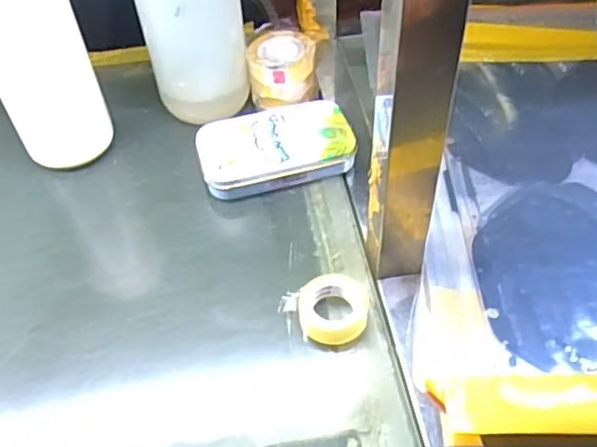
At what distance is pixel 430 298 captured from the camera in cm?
36.6

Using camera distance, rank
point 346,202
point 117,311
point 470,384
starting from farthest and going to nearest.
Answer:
point 346,202
point 117,311
point 470,384

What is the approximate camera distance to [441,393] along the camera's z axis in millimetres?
330

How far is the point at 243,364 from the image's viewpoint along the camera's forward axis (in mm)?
355

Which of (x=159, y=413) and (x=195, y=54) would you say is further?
(x=195, y=54)

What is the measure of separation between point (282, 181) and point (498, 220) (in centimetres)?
14.8

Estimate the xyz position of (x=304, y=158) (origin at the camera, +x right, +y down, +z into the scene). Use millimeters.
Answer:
(5, -45, 427)

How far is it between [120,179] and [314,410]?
0.735 ft

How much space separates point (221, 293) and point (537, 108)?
290 mm

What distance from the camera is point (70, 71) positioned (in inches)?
16.61

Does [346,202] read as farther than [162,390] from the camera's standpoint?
Yes

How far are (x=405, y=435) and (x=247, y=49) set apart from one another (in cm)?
29.0

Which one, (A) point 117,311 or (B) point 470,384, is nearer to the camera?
(B) point 470,384

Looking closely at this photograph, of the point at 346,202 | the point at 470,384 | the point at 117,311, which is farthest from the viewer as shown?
the point at 346,202

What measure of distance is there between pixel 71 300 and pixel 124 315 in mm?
37

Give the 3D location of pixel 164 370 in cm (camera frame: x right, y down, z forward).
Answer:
(-7.7, 8.5, 35.3)

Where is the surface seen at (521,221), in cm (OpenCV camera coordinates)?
(14.7, -0.1, 40.3)

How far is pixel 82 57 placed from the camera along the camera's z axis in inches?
16.64

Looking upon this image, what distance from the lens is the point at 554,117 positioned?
0.474 m

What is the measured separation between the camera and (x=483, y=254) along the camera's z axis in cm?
38.5

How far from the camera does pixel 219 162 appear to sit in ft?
1.383

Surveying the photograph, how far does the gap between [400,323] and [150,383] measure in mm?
149

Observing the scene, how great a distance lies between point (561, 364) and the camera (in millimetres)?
335
